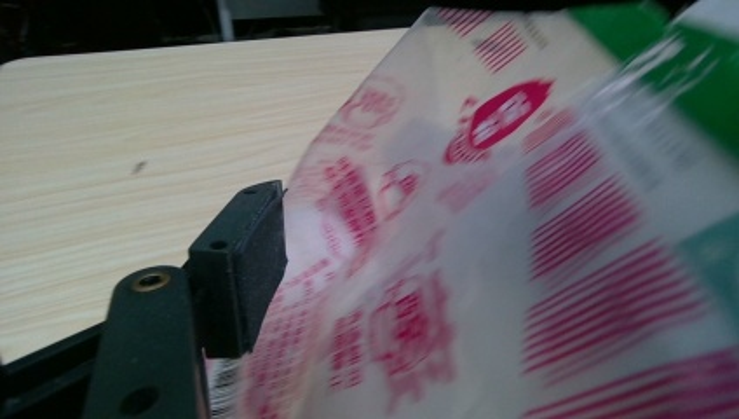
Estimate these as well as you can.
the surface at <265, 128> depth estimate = 0.323 m.
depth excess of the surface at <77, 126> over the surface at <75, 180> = 0.043 m.
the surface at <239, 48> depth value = 0.437 m.
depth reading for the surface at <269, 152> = 0.300 m.
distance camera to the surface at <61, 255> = 0.213 m.
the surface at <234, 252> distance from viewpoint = 0.074 m.
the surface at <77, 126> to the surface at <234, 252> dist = 0.315 m.
